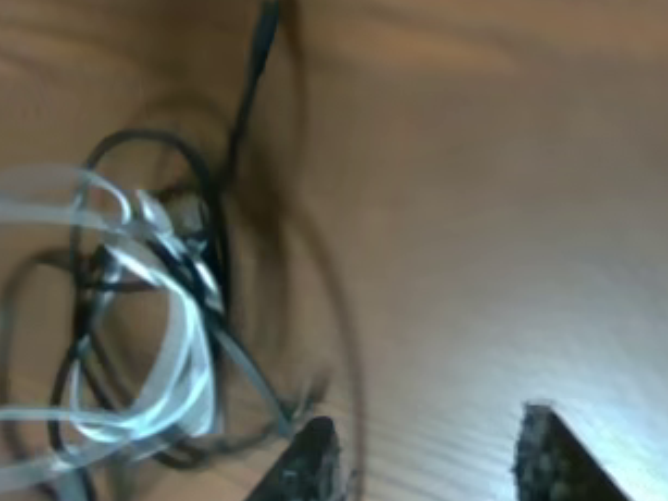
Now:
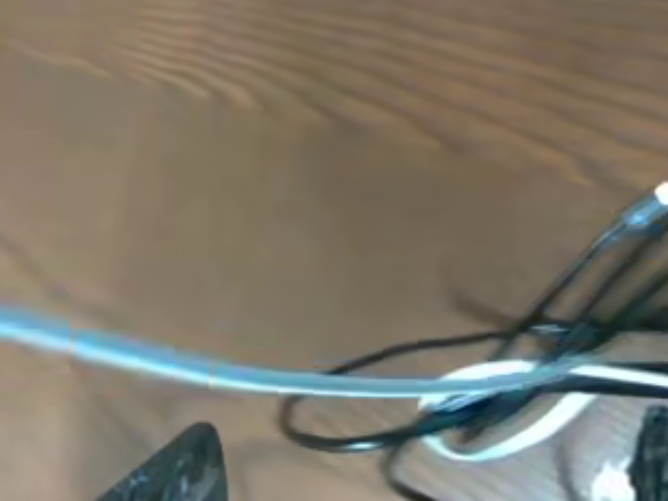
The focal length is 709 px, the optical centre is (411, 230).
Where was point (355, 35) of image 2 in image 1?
out of view
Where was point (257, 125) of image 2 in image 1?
out of view
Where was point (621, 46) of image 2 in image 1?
out of view
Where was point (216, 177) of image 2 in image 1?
out of view
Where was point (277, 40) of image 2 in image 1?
out of view
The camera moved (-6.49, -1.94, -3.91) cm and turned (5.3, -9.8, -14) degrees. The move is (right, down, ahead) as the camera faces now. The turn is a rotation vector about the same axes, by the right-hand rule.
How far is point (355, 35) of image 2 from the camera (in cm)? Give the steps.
In image 1: out of view, so can't triangulate
Estimated depth: about 43.5 cm
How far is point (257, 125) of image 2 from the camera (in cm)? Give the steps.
In image 1: out of view, so can't triangulate
Estimated depth: about 48.1 cm
